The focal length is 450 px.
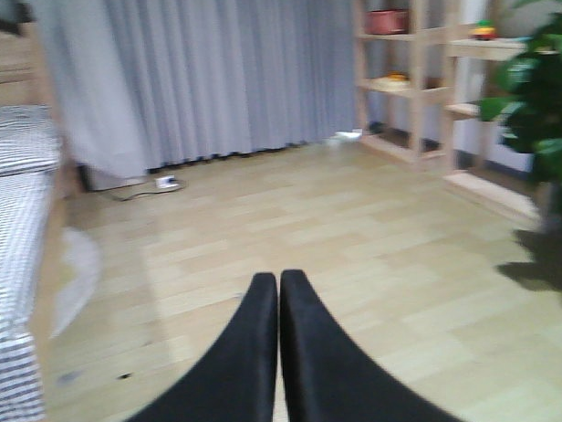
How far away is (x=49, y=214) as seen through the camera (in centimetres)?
160.6

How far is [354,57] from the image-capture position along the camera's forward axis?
10.682 feet

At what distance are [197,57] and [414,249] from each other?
197.6 cm

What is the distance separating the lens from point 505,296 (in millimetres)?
1688

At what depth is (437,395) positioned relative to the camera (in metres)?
1.310

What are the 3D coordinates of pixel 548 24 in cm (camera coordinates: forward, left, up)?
(146.4, -86.5, 60.5)

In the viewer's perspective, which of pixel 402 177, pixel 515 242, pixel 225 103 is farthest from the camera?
pixel 225 103

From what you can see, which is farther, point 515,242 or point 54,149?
point 54,149

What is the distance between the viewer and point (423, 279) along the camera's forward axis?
1822 millimetres

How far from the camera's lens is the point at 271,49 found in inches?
124.42

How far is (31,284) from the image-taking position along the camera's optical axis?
3.625ft

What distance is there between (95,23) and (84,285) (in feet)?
5.248

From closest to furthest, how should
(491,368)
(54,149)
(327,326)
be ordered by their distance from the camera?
1. (327,326)
2. (491,368)
3. (54,149)

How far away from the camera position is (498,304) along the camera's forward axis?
5.421ft

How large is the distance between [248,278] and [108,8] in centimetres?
194.5

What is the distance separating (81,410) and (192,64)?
7.604 feet

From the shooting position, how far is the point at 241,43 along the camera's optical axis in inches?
120.66

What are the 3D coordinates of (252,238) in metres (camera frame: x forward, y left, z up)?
(2.020, 0.126, -0.123)

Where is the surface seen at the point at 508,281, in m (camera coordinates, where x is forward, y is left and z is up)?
(1.579, -0.773, -0.239)

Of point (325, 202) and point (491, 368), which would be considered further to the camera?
point (325, 202)

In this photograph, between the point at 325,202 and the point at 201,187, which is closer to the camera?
the point at 325,202

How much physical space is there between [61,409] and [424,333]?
1.129 m

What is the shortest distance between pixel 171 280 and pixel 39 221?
51.9 centimetres
